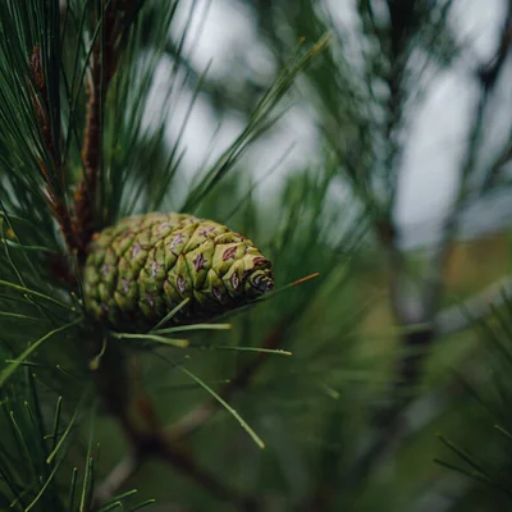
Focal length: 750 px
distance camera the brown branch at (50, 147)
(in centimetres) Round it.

About 35 centimeters from the camera.

